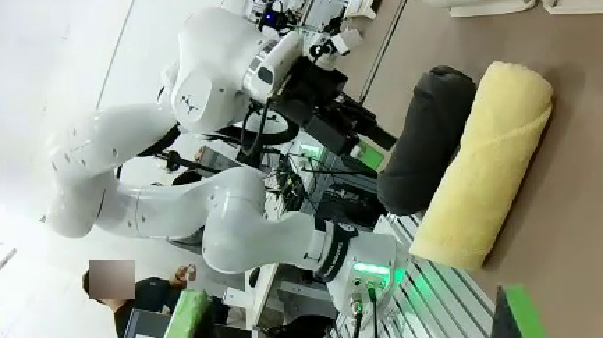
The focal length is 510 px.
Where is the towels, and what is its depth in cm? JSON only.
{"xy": [488, 180], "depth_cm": 48.5}
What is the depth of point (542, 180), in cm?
48.4
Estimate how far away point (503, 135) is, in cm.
47.6
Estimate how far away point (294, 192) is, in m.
2.243
